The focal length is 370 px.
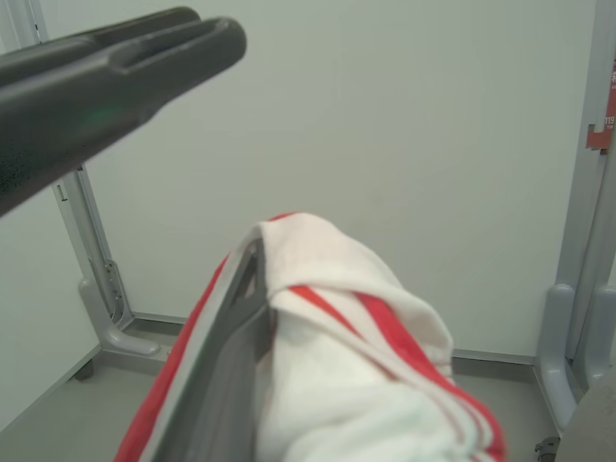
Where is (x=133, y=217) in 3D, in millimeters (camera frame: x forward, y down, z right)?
(836, -31, -412)

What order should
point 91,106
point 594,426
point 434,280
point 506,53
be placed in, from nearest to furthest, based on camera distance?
point 91,106 < point 594,426 < point 506,53 < point 434,280

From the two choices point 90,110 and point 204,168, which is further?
point 204,168

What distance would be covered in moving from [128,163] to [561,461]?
0.86 metres

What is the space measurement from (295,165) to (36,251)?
1.754ft

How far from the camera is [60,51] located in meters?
0.11

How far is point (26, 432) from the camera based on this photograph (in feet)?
2.35

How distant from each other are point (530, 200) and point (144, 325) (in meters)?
0.93

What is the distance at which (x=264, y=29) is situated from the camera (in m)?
0.62

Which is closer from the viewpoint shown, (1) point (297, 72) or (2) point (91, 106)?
(2) point (91, 106)

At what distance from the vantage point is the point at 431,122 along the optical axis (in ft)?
2.04

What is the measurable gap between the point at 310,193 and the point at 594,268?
48.2 cm

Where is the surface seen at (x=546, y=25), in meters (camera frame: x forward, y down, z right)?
(0.542, -0.288, 0.333)

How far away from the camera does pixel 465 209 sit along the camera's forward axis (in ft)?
2.18

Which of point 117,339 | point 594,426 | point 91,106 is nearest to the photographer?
point 91,106

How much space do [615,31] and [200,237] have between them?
775 millimetres

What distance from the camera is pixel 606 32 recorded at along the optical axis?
0.53 metres

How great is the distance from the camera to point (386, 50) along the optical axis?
0.59 metres

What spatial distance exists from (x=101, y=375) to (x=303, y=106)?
0.79 meters

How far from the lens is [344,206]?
0.71 m

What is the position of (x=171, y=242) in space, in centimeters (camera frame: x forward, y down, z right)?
(83.8, 2.8, -31.9)

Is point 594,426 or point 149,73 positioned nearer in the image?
point 149,73

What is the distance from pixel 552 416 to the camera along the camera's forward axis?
0.64 m
